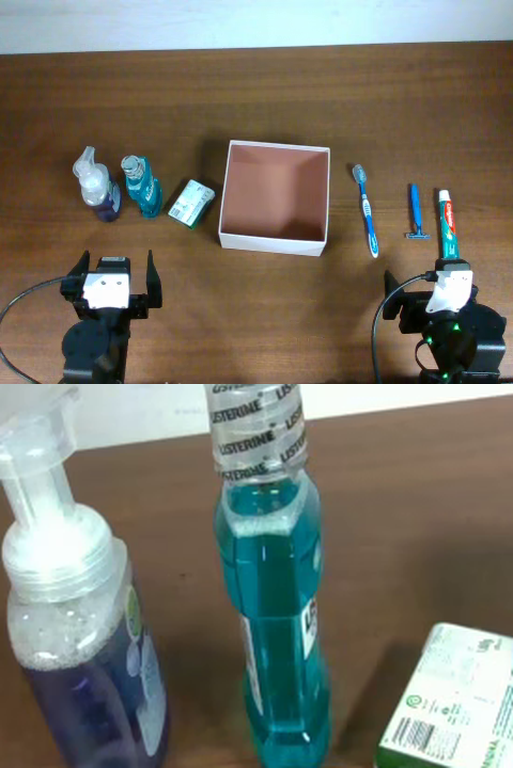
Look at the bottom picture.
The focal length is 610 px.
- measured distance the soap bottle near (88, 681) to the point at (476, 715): 6.4 inches
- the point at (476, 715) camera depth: 10.3 inches
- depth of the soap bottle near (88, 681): 8.8 inches
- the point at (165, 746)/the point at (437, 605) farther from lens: The point at (437, 605)
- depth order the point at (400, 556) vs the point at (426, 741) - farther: The point at (400, 556)
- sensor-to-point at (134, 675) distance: 9.6 inches
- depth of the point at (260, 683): 9.6 inches
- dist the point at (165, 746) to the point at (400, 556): 8.2 inches
